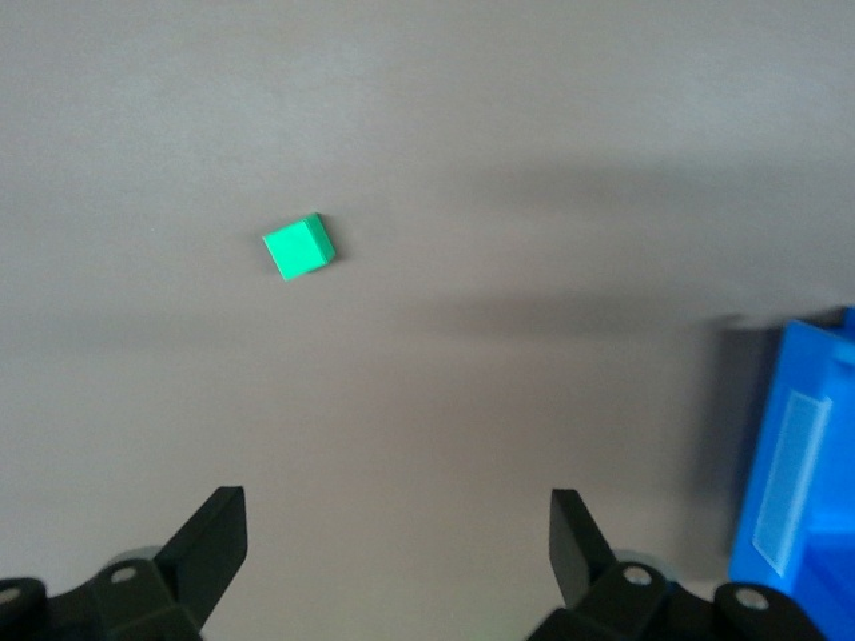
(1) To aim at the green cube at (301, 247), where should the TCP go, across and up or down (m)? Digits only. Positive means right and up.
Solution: -0.080, 0.099
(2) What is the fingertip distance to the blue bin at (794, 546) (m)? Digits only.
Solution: 0.380
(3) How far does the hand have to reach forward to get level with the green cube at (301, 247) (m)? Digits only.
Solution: 0.203
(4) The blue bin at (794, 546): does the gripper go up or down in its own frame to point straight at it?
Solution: down
